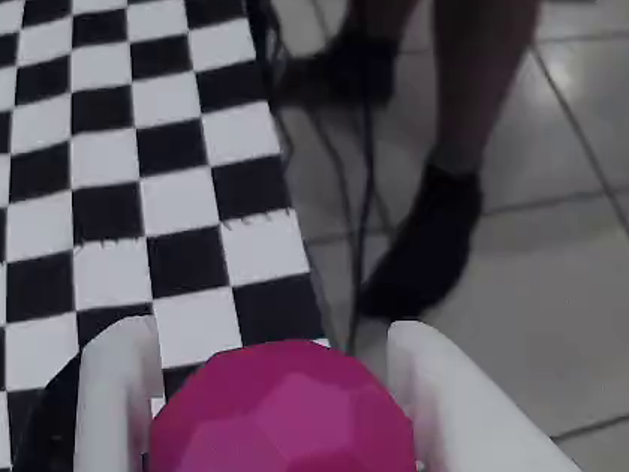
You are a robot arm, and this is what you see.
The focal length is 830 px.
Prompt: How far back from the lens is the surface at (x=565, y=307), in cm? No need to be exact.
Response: About 102 centimeters

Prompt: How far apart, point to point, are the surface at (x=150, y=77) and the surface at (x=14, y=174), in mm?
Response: About 54 millimeters

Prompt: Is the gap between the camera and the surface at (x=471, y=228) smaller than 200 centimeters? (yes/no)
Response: Yes

